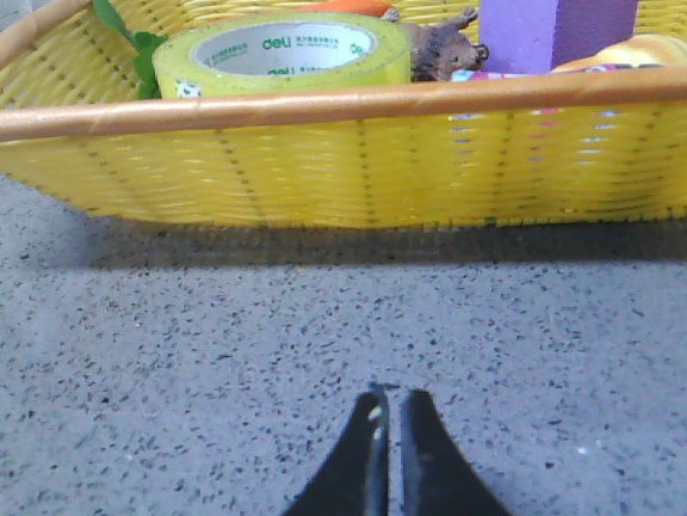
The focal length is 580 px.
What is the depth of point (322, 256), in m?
0.231
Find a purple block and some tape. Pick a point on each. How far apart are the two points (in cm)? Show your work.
Purple block: at (531, 36), depth: about 31.2 cm
Tape: at (305, 50), depth: about 29.7 cm
Gap in the image plane: about 11.8 cm
Depth gap = 31.2 - 29.7 = 1.5 cm
Distance = sqrt(gap in the image plane^2 + depth gap^2) = sqrt(11.8^2 + 1.5^2) = 11.9 cm
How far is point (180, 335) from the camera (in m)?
0.199
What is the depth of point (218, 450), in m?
0.162
